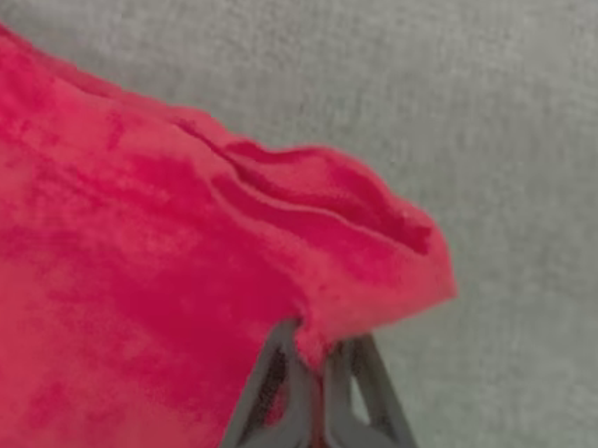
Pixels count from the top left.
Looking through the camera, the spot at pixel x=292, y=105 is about 19.4 centimeters away.
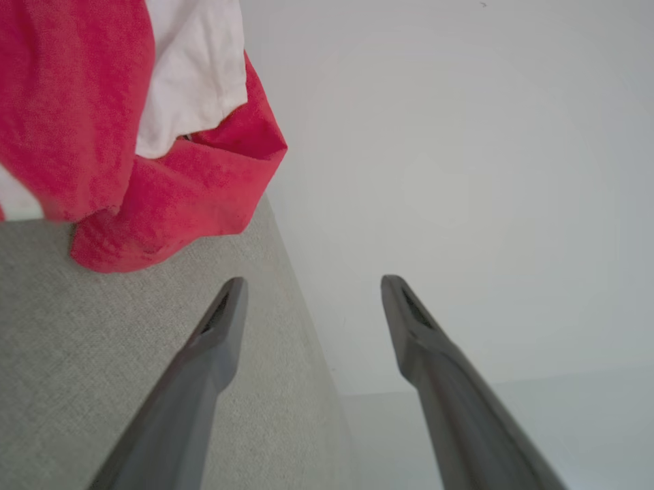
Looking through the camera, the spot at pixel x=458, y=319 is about 71.5 centimeters away.
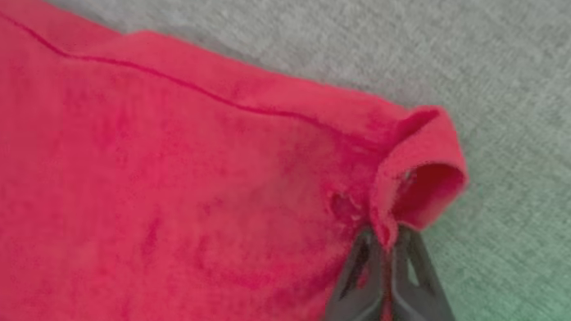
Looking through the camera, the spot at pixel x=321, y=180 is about 9.6 centimeters away.
